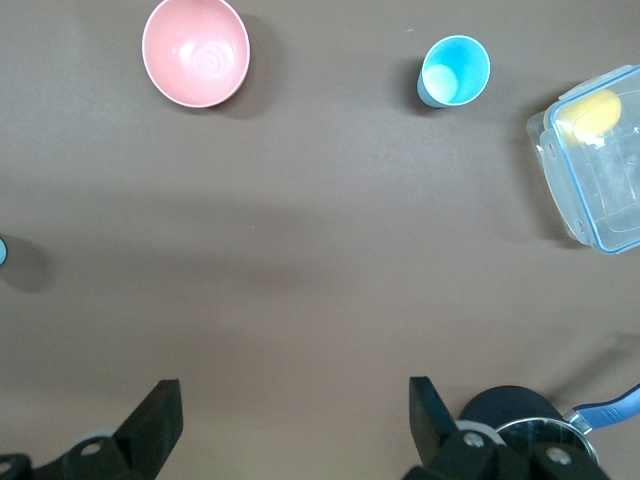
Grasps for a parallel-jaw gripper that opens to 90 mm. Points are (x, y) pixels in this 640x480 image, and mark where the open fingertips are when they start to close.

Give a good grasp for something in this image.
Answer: [[417, 102], [434, 88]]

